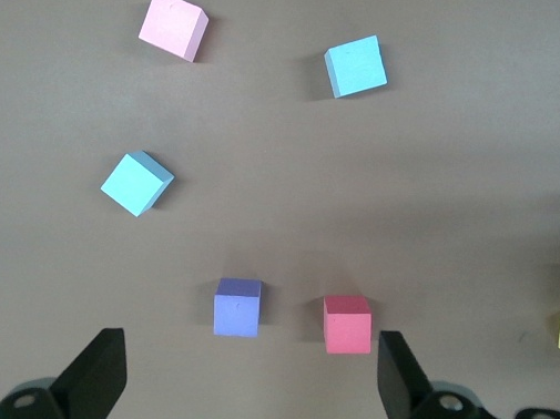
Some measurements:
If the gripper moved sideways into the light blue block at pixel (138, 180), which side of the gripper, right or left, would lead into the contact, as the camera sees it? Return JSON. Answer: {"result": "left"}
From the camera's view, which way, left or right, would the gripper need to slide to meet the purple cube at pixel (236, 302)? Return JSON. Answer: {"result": "left"}
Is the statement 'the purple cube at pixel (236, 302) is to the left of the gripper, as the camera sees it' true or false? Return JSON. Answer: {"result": "true"}
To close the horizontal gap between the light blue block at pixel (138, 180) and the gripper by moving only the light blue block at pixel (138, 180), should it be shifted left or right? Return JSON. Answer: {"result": "right"}
